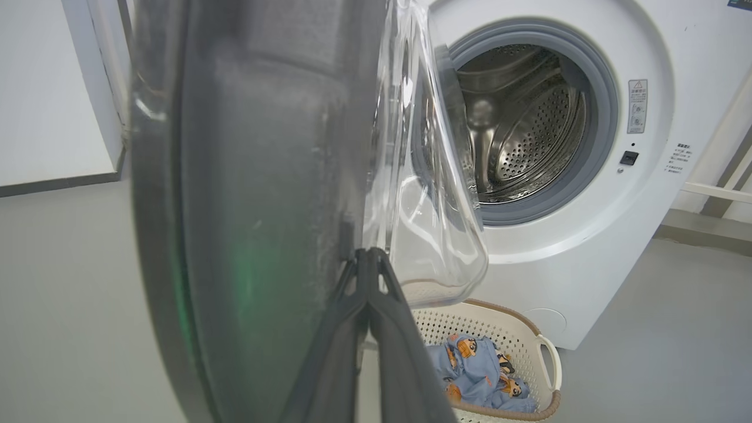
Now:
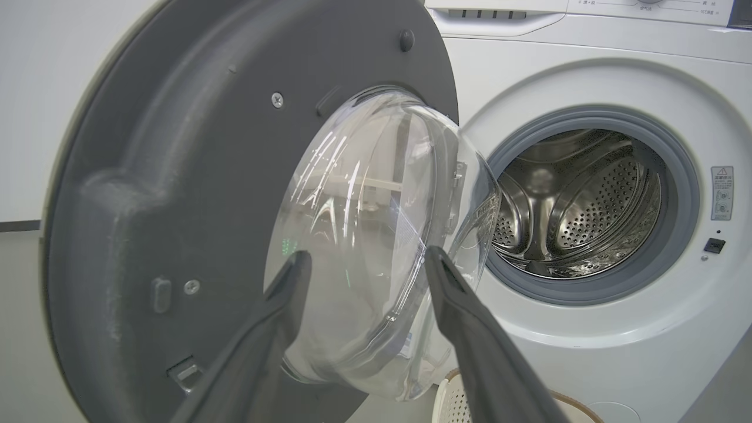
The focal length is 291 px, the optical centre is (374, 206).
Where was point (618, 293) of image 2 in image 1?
[545, 209]
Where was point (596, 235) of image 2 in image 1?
[531, 164]
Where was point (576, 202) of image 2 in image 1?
[514, 134]
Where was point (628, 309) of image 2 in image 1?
[554, 223]
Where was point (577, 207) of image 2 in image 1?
[515, 138]
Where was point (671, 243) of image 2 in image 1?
[592, 158]
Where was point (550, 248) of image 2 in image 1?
[491, 180]
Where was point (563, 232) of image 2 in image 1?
[502, 164]
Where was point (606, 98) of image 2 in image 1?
[534, 11]
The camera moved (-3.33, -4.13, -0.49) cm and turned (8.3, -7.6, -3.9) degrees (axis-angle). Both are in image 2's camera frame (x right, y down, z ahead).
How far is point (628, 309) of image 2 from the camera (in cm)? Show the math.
In image 1: (554, 223)
Lens distortion: too large to triangulate
Depth by eye ≈ 44.5 cm
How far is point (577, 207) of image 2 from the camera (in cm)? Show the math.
In image 1: (515, 138)
Lens distortion: small
Corrected for the turn = (515, 138) rotated by (-8.3, 7.6, 3.9) degrees = (566, 189)
Parallax in y = 189 - 207 = -18 px
Pixels from centre = 189 - 206 = -17 px
Depth = (focal length * move down - pixels from centre * move ahead) / parallax = (291 * (-4.13) - (-17) * (-0.49)) / (-18) = (-1201.83 - 8.33) / (-18) = -1210.16 / (-18) = 67.2 cm
